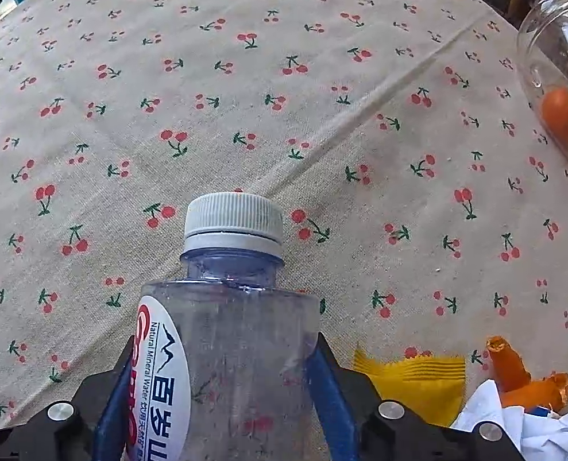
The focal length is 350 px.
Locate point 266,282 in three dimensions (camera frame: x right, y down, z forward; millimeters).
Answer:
(-5, 15, 101)

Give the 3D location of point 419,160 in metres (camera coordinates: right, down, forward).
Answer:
(0.073, -0.038, 0.178)

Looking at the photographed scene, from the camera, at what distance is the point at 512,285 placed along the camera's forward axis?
0.159 metres

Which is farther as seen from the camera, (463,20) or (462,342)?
(463,20)

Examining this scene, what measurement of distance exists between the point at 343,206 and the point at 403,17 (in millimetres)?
169

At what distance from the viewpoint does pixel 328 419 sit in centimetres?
8.4

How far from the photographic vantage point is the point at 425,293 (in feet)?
0.507

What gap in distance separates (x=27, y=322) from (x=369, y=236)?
16.7 centimetres

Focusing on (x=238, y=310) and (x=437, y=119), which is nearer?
(x=238, y=310)

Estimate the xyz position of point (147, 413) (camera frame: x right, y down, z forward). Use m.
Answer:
(-0.033, 0.046, 0.075)

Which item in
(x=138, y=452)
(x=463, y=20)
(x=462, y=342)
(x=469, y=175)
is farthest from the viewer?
(x=463, y=20)

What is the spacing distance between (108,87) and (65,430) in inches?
7.50

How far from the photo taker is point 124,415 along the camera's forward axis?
3.01 inches

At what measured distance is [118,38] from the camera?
201mm

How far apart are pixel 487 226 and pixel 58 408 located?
200 millimetres

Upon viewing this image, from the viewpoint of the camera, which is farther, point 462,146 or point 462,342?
point 462,146

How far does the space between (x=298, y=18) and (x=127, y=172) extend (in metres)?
0.153

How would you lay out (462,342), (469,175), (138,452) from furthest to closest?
(469,175)
(462,342)
(138,452)

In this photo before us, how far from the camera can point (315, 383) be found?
0.306ft

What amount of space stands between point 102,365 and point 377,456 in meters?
0.118

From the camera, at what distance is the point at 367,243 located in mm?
160

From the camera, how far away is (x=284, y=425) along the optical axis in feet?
0.270

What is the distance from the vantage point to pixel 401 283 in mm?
155
